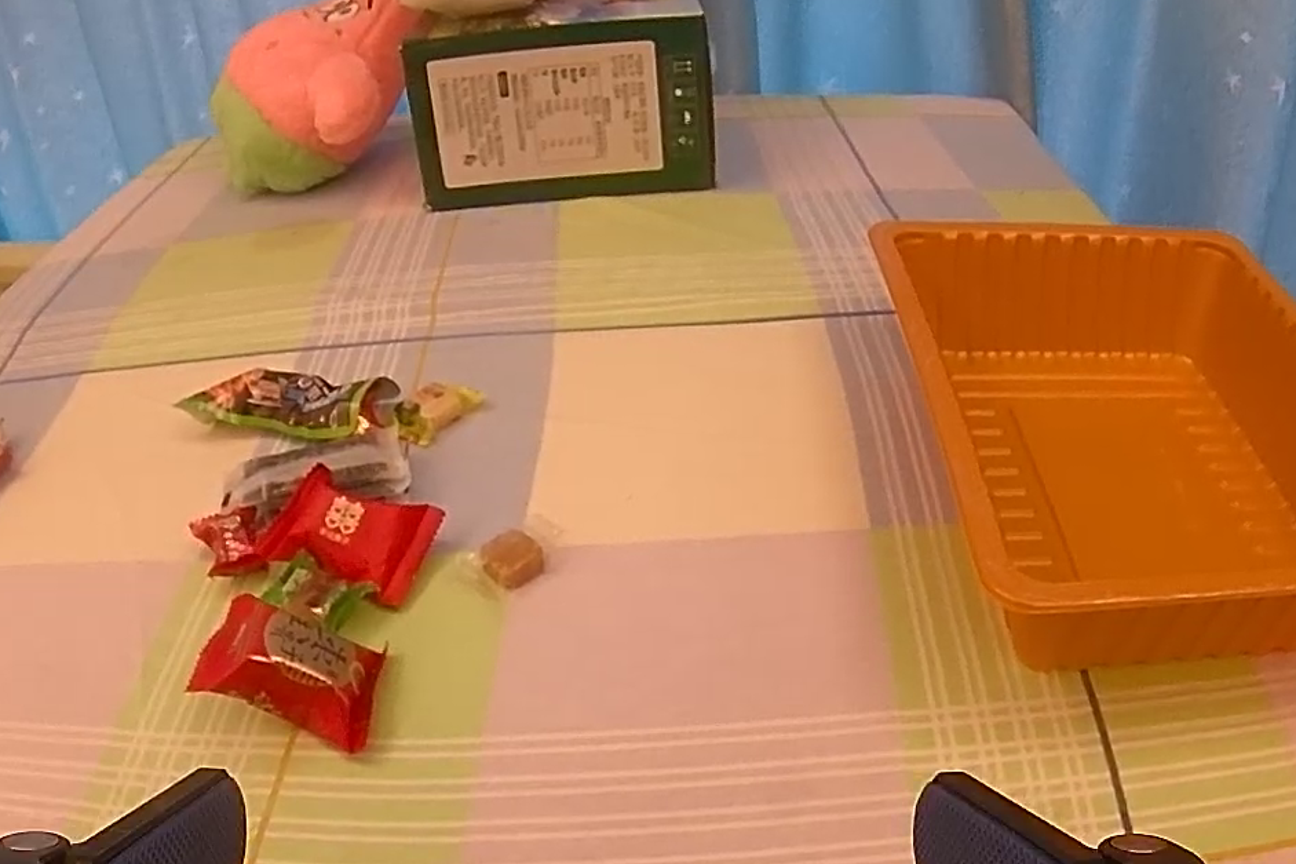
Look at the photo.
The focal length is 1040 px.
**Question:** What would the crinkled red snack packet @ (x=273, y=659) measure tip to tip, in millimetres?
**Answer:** 62 mm.

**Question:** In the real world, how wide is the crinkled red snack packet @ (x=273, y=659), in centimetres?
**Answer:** 3.7 cm.

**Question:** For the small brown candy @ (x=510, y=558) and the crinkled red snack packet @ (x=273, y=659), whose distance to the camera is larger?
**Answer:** The small brown candy.

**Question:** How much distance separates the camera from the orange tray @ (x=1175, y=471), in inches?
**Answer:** 16.4 in.

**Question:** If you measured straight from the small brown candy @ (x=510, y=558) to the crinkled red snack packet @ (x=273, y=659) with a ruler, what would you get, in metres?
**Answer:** 0.107 m.

